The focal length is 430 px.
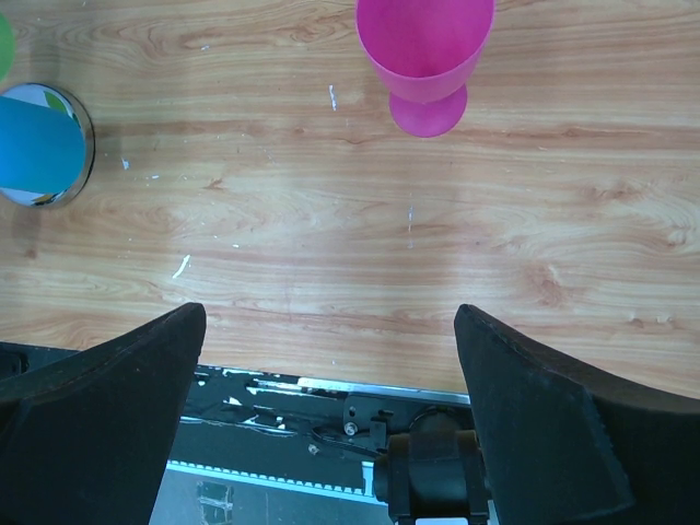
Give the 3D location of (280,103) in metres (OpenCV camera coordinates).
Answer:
(-0.070, -0.165, 0.447)

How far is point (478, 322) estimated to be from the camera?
0.127 metres

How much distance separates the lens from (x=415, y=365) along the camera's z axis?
434mm

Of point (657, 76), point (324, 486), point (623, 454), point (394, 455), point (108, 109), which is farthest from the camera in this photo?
point (108, 109)

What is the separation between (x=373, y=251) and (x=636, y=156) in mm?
256

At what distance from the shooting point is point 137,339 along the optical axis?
10.7cm

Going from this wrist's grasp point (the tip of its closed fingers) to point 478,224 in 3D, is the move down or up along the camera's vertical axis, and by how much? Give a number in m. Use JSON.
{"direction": "up", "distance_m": 0.053}

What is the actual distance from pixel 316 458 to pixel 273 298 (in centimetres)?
18.0

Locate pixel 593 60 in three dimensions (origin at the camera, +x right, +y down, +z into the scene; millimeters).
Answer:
(225, -182, 385)

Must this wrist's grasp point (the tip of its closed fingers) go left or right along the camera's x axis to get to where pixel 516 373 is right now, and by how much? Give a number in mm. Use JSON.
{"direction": "right", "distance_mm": 46}

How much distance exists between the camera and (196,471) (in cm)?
49.0

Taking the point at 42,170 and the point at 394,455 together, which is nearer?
the point at 394,455

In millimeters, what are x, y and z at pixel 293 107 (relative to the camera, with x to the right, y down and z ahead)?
(-56, -159, 444)

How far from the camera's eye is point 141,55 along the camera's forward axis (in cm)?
47.7

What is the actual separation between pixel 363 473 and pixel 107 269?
0.374 m

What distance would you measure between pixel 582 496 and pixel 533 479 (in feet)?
0.064

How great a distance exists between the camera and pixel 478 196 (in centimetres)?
41.2

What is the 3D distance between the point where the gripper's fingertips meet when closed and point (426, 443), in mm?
213

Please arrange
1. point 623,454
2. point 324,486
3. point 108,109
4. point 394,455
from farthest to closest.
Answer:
point 108,109, point 324,486, point 394,455, point 623,454

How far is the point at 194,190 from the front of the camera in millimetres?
473

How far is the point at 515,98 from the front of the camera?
1.313 ft

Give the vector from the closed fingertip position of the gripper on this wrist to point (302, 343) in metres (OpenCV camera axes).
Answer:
(-0.041, 0.071, 0.308)

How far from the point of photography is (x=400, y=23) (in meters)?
0.307

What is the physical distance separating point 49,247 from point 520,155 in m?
0.548

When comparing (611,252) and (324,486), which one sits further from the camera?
(324,486)

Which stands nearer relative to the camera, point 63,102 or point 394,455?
point 394,455

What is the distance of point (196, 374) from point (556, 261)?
15.83 inches
